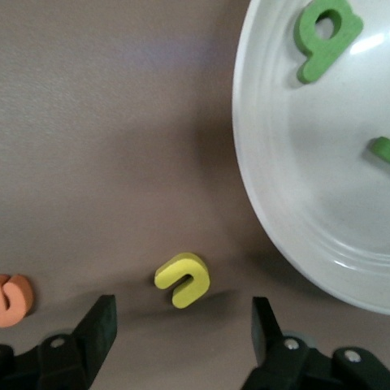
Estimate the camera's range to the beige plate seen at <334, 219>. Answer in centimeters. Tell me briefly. From the viewpoint of this photo, the beige plate seen at <334, 219> is 15.5 centimeters away.
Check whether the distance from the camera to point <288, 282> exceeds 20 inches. no
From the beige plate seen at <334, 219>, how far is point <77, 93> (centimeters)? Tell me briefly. The real-world distance between the beige plate seen at <334, 219> and point <77, 93> is approximately 13.6 centimeters.
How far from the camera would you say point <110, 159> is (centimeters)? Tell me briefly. The depth of point <110, 159> is 14.9 centimeters.
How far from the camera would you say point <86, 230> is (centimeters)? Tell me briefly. Along the camera's viewing axis, point <86, 230> is 15.6 centimeters out.
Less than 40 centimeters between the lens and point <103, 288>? yes
